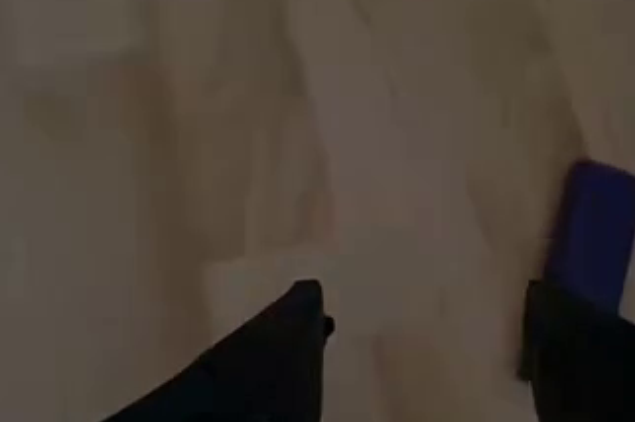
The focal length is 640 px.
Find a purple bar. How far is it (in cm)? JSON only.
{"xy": [604, 235], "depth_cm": 21.1}
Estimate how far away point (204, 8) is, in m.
0.228
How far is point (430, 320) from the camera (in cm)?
21.2
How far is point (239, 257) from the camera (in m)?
0.209
